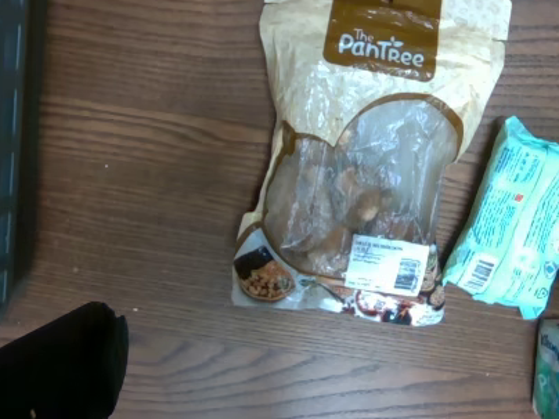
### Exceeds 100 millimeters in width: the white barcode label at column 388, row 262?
Nope.

